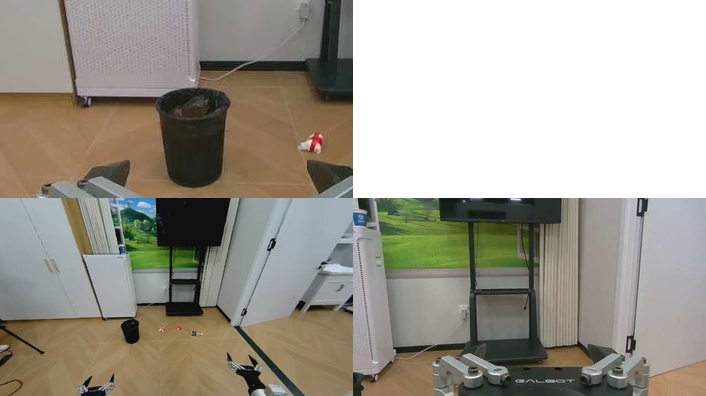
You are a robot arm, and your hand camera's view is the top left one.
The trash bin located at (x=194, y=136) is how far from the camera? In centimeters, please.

112.9 cm

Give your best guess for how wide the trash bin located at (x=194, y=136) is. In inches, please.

7.6 in

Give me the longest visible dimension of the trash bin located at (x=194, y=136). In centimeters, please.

32.6 cm

